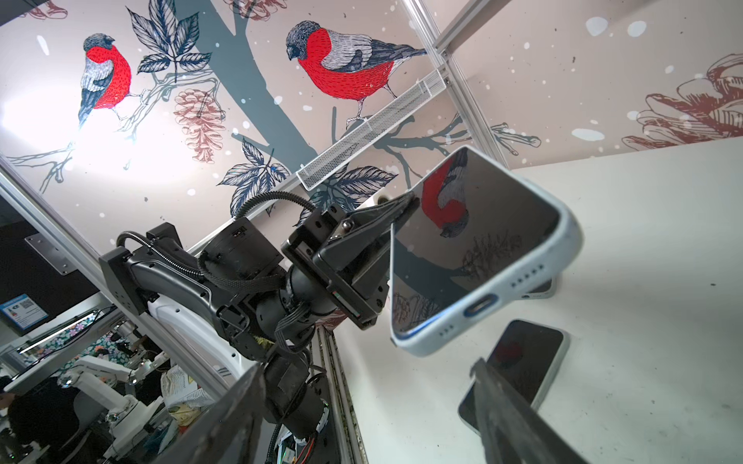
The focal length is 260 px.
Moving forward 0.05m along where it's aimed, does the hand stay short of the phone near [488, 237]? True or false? False.
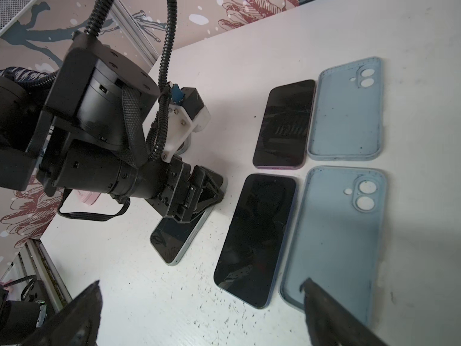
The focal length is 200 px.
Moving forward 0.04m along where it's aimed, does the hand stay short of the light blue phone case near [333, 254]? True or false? True.
